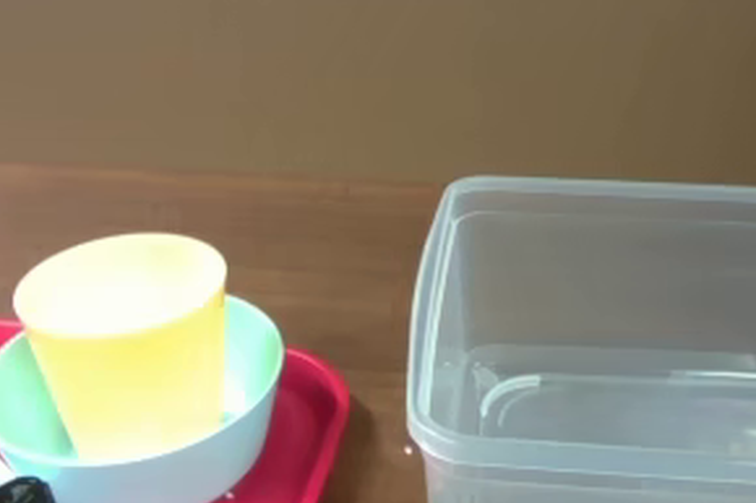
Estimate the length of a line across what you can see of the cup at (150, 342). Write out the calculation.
True size: about 6.4 cm
Endpoints: (35, 356), (221, 335)
Size in the image = sqrt((221 - 35)^2 + (356 - 335)^2) = 187 px
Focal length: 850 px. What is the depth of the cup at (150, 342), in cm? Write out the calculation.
Depth = focal length * true size / size in the image = 850 * 6.4 / 187 = 29.1 cm
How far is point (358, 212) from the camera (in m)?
0.576
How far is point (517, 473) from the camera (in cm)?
22.4
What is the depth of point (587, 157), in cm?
61.0
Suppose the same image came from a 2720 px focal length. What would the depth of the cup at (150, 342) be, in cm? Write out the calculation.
Depth = focal length * true size / size in the image = 2720 * 6.4 / 187 = 93.1 cm
